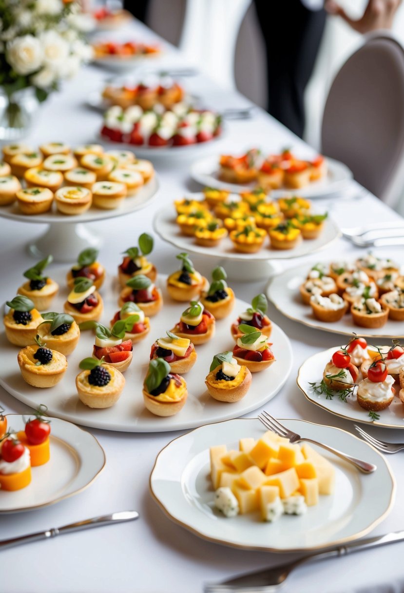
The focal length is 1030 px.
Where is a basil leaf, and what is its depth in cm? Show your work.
Position in the image: (156, 373)
Endpoints: (147, 390), (163, 359)
Size in the image = √((163 − 147)² + (390 − 359)²) = 35 px
True size ≈ 3.7 cm
Distance = focal length × true size ÷ size in the image = 1030 × 3.7 ÷ 35 = 108.9 cm
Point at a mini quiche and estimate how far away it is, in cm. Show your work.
Position in the image: (163, 389)
Endpoints: (156, 358), (170, 415)
Size in the image = √((170 − 156)² + (415 − 358)²) = 59 px
True size ≈ 6.1 cm
Distance = focal length × true size ÷ size in the image = 1030 × 6.1 ÷ 59 = 106.5 cm
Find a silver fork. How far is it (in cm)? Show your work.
Position in the image: (297, 439)
Endpoints: (258, 417), (373, 471)
Size in the image = √((373 − 258)² + (471 − 417)²) = 127 px
True size ≈ 12.8 cm
Distance = focal length × true size ÷ size in the image = 1030 × 12.8 ÷ 127 = 103.8 cm
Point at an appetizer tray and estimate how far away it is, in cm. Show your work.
Position in the image: (285, 532)
Endpoints: (150, 482), (393, 500)
Size in the image = √((393 − 150)² + (500 − 482)²) = 244 px
True size ≈ 23.0 cm
Distance = focal length × true size ÷ size in the image = 1030 × 23.0 ÷ 244 = 97.1 cm
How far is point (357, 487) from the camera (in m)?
0.982
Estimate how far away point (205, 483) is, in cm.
98.7
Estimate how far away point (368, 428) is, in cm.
108.1
